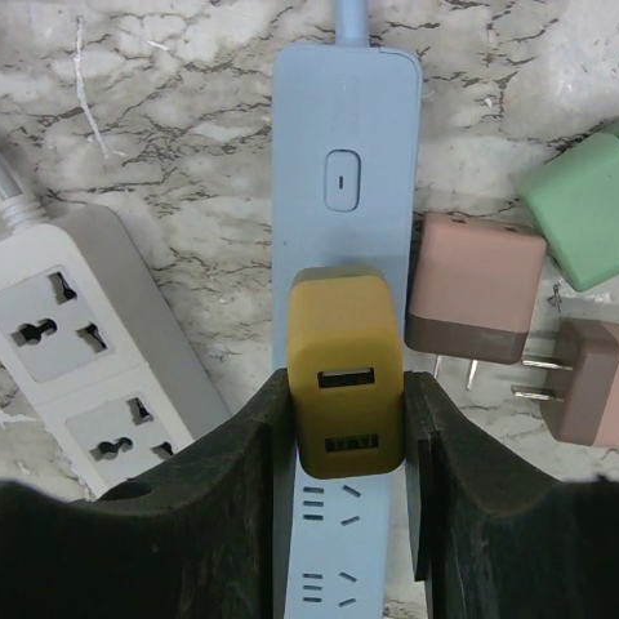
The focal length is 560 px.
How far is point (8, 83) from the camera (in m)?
0.190
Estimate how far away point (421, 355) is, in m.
0.219
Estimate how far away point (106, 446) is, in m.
0.207
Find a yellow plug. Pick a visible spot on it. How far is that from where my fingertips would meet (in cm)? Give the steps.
Where the fingertips would meet: pixel (354, 382), depth ≈ 14.9 cm
Yellow plug: pixel (343, 344), depth ≈ 12.2 cm
Ahead = object depth - fingertip depth = 12.2 - 14.9 = -2.7 cm
Right of the fingertips ≈ -0.1 cm
Down from the fingertips ≈ -1.1 cm
Straight-line distance = sqrt(ahead^2 + right^2 + down^2) = sqrt((-2.7)^2 + (-0.1)^2 + (-1.1)^2) = 2.9 cm
